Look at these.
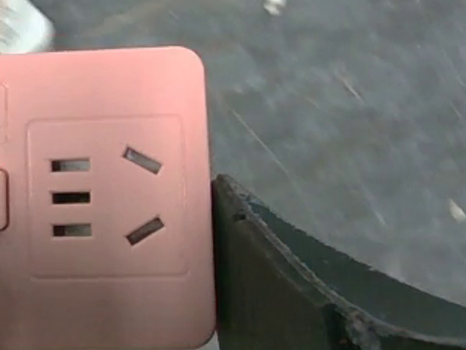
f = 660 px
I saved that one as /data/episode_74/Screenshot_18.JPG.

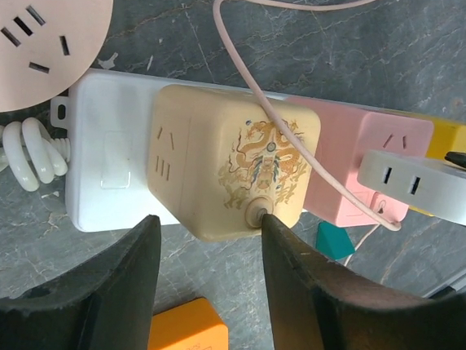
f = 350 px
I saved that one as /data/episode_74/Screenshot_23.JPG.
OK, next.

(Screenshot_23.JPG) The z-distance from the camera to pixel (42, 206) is 0.18 m.
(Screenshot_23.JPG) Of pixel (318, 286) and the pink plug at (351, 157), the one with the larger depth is the pink plug at (351, 157).
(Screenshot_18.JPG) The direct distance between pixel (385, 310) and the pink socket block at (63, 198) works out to 0.07 m.
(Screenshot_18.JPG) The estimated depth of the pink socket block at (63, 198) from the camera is 0.13 m.
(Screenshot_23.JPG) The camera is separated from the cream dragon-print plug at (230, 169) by 0.13 m.
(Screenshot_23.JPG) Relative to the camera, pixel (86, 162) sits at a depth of 0.16 m.
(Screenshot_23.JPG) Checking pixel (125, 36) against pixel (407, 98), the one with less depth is pixel (125, 36).
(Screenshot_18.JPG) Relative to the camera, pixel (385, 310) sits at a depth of 0.08 m.
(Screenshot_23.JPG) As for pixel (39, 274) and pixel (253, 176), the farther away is pixel (39, 274).
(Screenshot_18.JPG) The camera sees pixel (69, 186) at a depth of 0.13 m.
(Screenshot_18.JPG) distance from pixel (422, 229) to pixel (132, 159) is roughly 0.27 m
